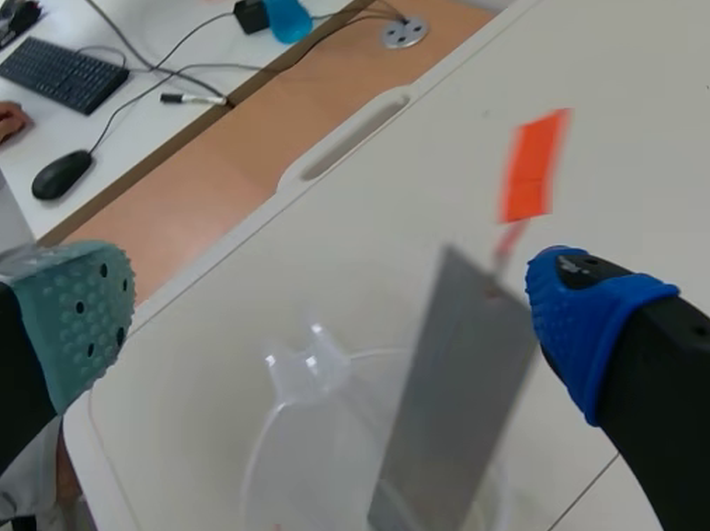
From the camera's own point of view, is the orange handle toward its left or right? right
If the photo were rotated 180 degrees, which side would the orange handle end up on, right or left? left
